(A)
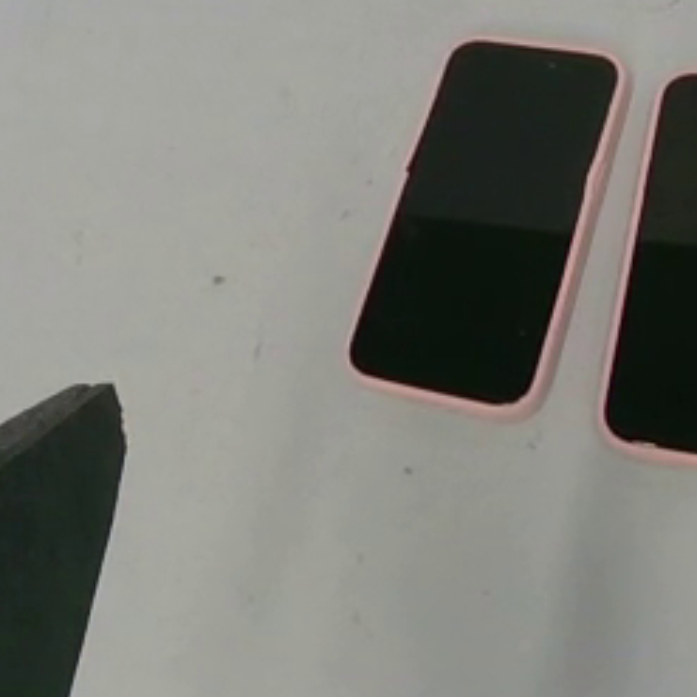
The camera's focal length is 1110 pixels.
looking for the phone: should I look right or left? right
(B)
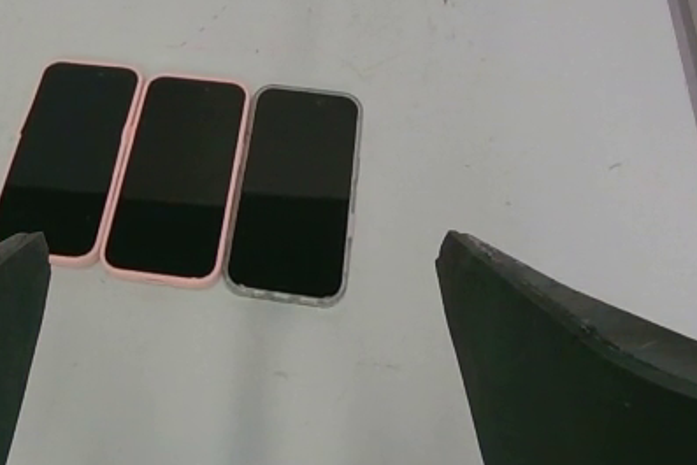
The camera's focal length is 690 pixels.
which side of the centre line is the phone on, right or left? left
